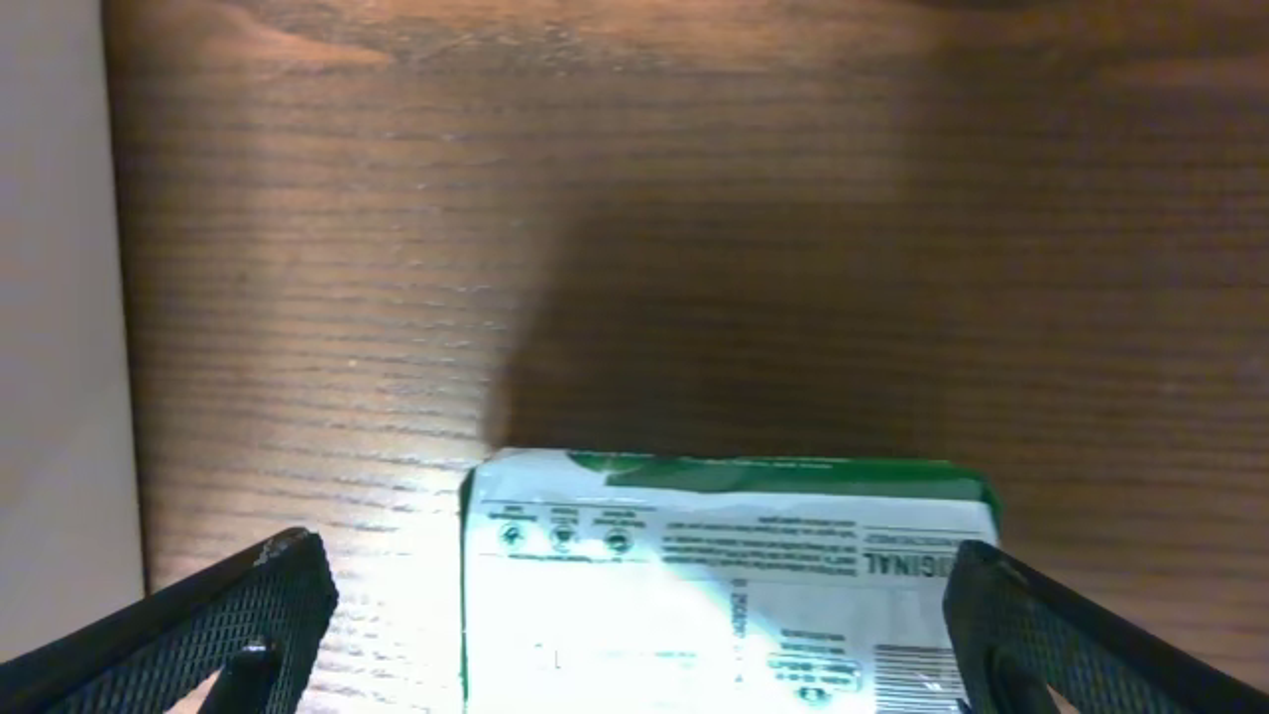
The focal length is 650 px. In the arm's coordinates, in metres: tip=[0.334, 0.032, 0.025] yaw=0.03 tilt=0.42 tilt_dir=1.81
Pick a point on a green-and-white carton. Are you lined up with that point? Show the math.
Green-and-white carton: at (724, 576)
Spot straight below the gripper: (633, 566)
Offset right in the image ≈ 0.015 m
Offset up in the image ≈ 0.000 m
Image right, in the arm's axes = (cos(yaw), sin(yaw)) = (cos(0.03), sin(0.03)) = (1.000, 0.030)
Image up, in the arm's axes = (-sin(yaw), cos(yaw)) = (-0.030, 1.000)
Move = offset right · image right + offset up · image up = 0.015 · (1.000, 0.030) + 0.000 · (-0.030, 1.000) = (0.015, 0.000) m
Goal = tip + move = (0.334, 0.032) + (0.015, 0.000) = (0.349, 0.032) m
Length of the move = √(0.015² + 0.000²) = 0.015 m
Lined up (within 0.02 m)? 0.015 < 0.02, so yes
